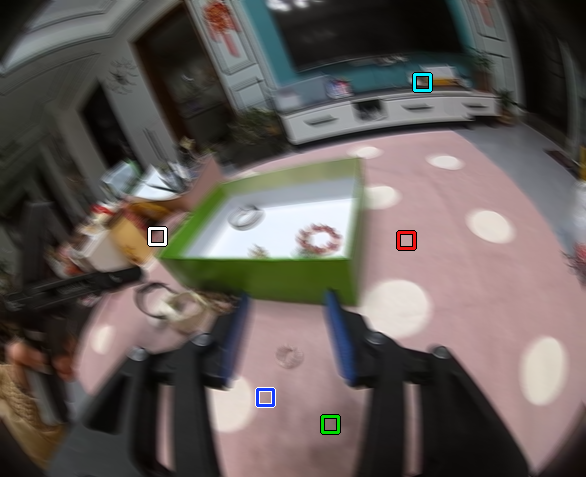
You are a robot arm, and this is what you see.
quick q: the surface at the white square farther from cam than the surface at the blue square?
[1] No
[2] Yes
[2] Yes
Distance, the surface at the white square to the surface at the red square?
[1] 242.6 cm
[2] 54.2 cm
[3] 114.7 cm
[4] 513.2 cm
[2] 54.2 cm
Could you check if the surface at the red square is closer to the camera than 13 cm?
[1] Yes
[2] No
[2] No
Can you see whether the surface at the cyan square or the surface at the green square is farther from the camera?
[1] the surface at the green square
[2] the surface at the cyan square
[2] the surface at the cyan square
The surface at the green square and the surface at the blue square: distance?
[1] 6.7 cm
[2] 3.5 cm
[1] 6.7 cm
